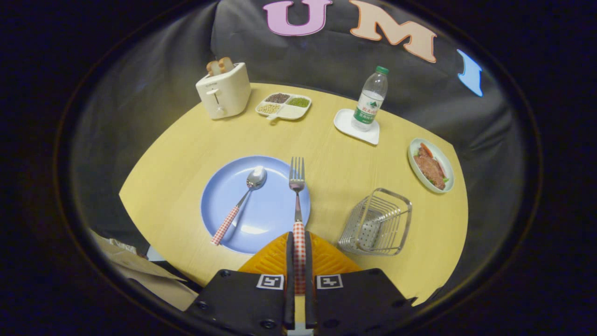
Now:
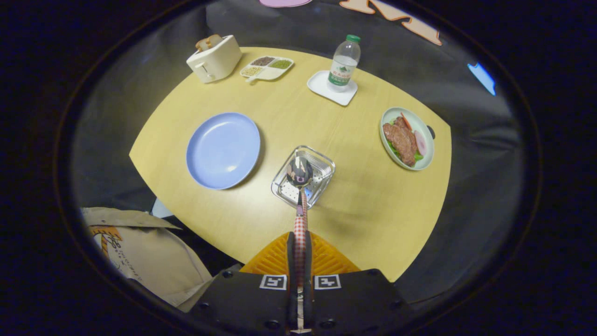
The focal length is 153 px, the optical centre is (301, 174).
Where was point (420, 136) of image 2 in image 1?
[439, 161]
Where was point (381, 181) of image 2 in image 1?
[424, 211]
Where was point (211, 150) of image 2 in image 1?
[236, 202]
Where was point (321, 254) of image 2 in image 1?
on the gripper
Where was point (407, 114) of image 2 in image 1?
[426, 143]
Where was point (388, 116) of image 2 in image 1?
[412, 149]
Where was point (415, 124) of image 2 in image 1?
[433, 150]
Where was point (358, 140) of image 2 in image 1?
[397, 177]
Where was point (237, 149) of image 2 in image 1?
[273, 201]
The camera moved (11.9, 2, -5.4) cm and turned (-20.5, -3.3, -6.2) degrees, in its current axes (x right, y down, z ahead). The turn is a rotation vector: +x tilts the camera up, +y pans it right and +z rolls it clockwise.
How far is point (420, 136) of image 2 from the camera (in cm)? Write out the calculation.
In image 1: (439, 161)
Lens distortion: too large to triangulate
Estimated depth ~ 34.2 cm
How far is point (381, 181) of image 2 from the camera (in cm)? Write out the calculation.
In image 1: (424, 211)
Lens distortion: too large to triangulate
Estimated depth ~ 34.0 cm
